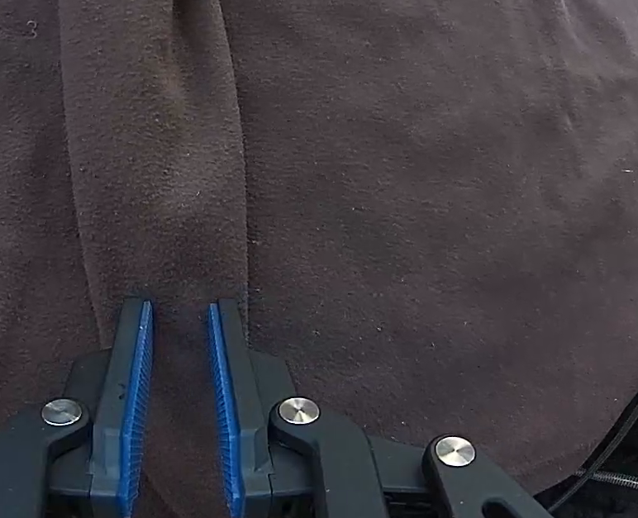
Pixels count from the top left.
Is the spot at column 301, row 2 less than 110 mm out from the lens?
no

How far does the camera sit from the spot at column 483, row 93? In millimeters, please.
173 mm

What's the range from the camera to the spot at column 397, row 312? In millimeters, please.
153 mm

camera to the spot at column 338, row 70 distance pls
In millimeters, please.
151 mm

